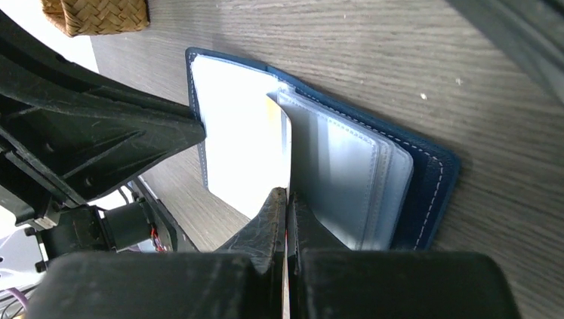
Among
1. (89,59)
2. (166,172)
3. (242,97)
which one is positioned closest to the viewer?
(242,97)

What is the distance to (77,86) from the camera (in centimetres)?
17.8

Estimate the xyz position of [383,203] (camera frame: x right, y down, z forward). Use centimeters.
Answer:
(3.7, 1.6, 11.6)

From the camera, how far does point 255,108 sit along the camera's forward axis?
0.17 metres

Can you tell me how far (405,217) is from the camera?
11.3 cm

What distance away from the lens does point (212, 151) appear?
213 mm

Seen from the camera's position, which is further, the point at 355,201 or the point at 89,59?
the point at 89,59

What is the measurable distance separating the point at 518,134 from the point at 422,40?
0.04m

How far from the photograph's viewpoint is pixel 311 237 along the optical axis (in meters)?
0.09

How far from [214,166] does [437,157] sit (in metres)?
0.15

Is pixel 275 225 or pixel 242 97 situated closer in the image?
pixel 275 225

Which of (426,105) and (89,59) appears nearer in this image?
(426,105)

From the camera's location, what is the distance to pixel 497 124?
84mm

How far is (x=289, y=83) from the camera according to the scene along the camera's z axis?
0.15m

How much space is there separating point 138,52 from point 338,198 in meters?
0.30

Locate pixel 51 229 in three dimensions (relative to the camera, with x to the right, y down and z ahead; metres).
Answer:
(-0.291, 0.089, 0.420)

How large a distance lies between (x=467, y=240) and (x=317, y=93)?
78mm

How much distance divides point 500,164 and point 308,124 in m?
0.07

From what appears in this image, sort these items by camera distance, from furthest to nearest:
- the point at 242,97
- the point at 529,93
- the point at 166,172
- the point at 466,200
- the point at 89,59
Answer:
the point at 89,59 > the point at 166,172 > the point at 242,97 > the point at 466,200 > the point at 529,93

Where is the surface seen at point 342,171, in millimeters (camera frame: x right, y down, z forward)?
(24, 5, 129)

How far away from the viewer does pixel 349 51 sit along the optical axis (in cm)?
11.8

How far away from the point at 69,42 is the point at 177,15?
20.55 inches

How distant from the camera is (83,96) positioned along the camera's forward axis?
0.17 m
